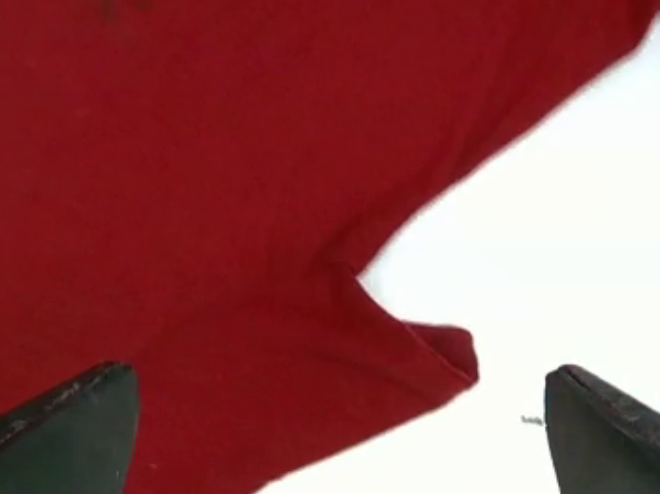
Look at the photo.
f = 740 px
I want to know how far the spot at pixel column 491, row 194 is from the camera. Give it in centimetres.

31.7

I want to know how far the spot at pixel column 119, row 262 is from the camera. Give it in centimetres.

28.4

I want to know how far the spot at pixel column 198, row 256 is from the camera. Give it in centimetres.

29.0

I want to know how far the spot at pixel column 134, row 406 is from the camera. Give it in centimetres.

15.1

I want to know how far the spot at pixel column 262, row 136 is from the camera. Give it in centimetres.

29.5

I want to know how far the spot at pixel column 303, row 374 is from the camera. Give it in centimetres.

29.7

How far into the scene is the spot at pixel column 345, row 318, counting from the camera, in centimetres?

30.0

